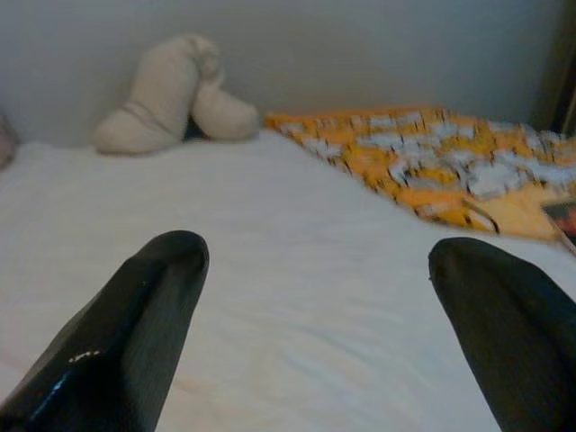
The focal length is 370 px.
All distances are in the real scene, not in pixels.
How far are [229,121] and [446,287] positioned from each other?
1.015 m

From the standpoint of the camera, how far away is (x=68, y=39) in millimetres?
966

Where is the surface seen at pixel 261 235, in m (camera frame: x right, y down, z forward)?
(-0.052, 0.027, 0.596)

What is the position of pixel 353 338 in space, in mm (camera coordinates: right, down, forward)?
(64, 130, 397)

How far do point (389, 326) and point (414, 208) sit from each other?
1.018 ft

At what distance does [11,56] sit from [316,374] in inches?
43.64

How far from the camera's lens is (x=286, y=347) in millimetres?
382

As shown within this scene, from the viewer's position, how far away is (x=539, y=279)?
0.072m

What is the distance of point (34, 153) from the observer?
0.981 metres

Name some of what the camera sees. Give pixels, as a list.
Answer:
- plain wall (360, 45)

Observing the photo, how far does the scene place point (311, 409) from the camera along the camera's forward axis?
321 millimetres

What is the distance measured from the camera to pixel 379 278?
1.619ft

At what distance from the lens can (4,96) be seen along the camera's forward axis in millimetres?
976

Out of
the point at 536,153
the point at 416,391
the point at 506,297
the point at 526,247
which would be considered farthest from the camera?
the point at 536,153

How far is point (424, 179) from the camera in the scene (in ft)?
2.581

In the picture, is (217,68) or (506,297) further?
(217,68)

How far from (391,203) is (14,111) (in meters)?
1.036

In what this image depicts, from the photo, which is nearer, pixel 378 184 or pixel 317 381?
pixel 317 381
